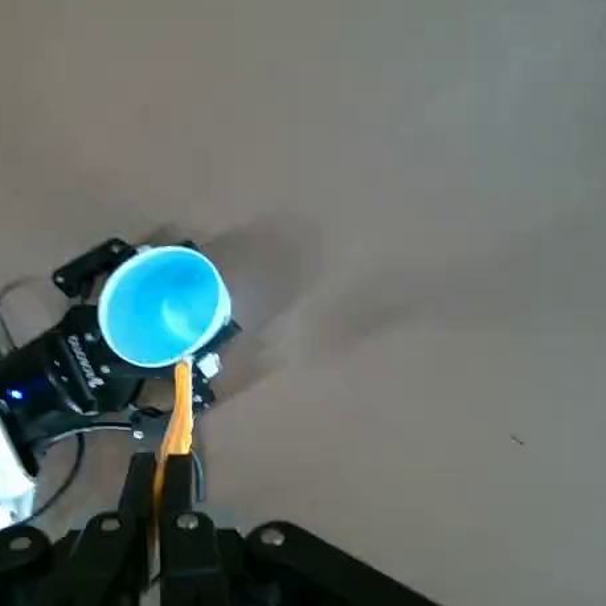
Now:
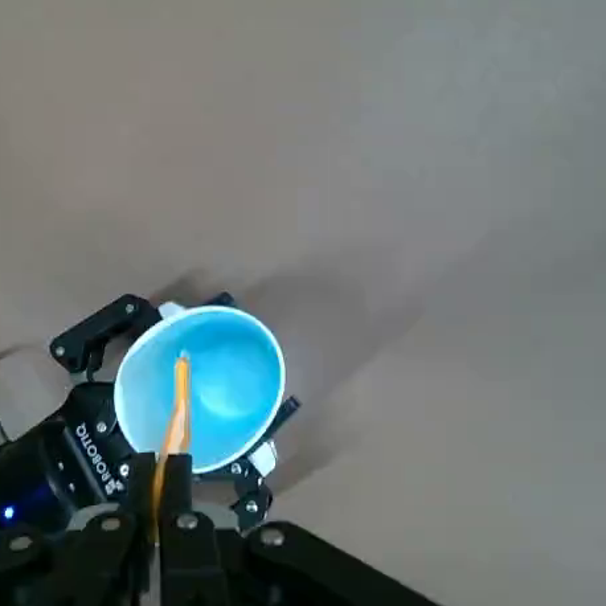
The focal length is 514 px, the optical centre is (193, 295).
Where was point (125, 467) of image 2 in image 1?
[105, 368]
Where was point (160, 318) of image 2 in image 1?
[134, 255]
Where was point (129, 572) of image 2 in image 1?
on the gripper
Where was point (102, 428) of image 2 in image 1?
[90, 338]
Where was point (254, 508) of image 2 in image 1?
[199, 400]
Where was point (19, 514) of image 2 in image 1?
[25, 396]
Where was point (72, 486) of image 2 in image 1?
[64, 378]
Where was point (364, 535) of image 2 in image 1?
[285, 432]
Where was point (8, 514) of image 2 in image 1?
[17, 395]
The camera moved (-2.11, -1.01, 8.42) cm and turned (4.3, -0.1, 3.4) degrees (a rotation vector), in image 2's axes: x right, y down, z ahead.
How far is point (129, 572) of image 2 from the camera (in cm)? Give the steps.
Same point in image 1: it moves with the camera, so can't triangulate
Depth by eye ≈ 10.1 cm
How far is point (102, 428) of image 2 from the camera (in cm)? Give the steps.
Same point in image 1: (90, 338)
Lens distortion: small
Corrected for the turn = (90, 338) rotated by (-4.3, 0.1, -3.4) degrees = (94, 383)
Shift in y = 383 - 428 = -45 px
Pixels from centre = 383 - 295 = 88 px
Depth = (focal length * move down - pixels from centre * move ahead) / shift = (514 * (-1.01) - 88 * 8.42) / (-45) = (-519.14 - 740.96) / (-45) = -1260.1 / (-45) = 28.0 cm
